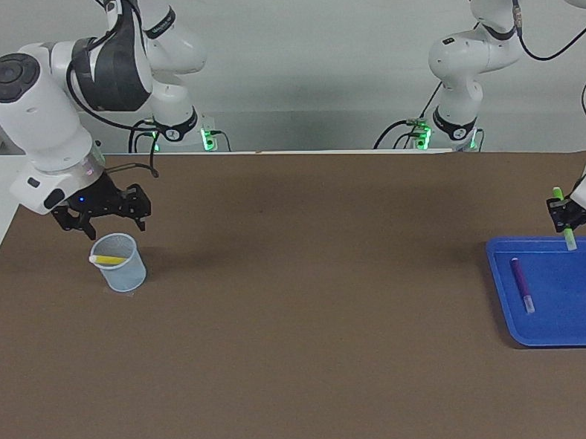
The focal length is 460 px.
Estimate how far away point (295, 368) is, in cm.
90.0
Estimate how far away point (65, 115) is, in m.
0.584
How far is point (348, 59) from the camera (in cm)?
171.8
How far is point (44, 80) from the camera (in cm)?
55.1
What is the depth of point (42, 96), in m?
0.547
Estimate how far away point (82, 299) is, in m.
0.975
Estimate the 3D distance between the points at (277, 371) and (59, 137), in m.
0.557
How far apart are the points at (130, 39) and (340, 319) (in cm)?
63.3
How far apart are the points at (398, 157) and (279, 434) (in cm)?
76.9
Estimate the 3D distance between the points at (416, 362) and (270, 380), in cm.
29.2
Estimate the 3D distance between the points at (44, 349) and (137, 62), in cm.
62.1
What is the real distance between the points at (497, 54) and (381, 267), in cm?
60.9
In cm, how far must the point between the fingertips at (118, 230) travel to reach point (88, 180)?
18.4
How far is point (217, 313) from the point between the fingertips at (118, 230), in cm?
26.5
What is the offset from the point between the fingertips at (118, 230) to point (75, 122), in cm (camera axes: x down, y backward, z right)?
-13.8, 22.7, 4.3
